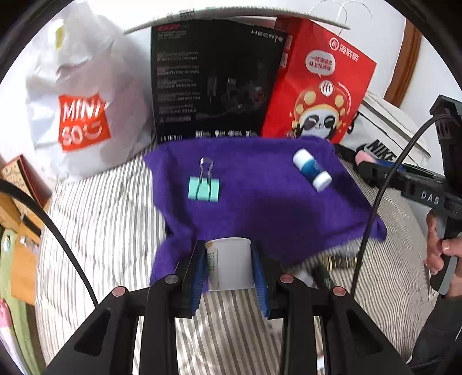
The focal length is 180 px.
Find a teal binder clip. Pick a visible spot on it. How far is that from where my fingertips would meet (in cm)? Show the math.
Where the fingertips would meet: at (227, 246), depth ≈ 13.1 cm
Teal binder clip: at (201, 190), depth ≈ 24.0 cm
Ahead = object depth − fingertip depth = 24.0 − 13.1 = 10.9 cm
Right of the fingertips ≈ -3.6 cm
Down from the fingertips ≈ -4.7 cm
Distance = √(ahead² + right² + down²) = √(10.9² + (-3.6)² + (-4.7)²) = 12.4 cm
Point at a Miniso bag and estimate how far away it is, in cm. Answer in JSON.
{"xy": [89, 113], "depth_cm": 14.8}
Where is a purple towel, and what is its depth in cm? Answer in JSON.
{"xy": [267, 202], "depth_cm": 25.7}
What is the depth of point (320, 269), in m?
0.196
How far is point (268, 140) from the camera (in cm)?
30.2
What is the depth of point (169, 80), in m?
0.215
